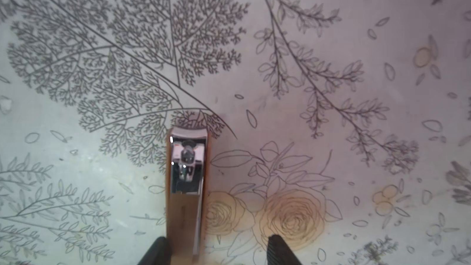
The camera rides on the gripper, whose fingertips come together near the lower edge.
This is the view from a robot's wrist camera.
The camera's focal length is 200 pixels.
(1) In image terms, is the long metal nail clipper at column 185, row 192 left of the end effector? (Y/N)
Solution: Y.
